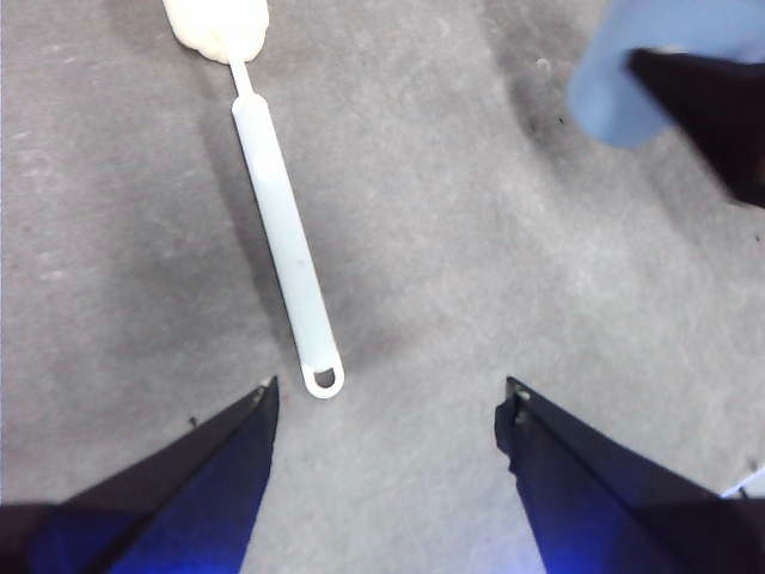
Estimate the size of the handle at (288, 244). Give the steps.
True size ≈ 17.3 cm
Opposite edges: (248, 93), (330, 398)
Apparent size = √((330 − 248)² + (398 − 93)²) = 316 px
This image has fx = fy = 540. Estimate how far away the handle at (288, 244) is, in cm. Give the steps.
Depth = focal length × true size ÷ apparent size = 540 × 17.3 ÷ 316 = 29.6 cm
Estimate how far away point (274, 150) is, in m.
0.294
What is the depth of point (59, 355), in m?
0.245
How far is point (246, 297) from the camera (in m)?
0.276
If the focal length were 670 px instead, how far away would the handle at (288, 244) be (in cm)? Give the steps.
Depth = focal length × true size ÷ apparent size = 670 × 17.3 ÷ 316 = 36.7 cm
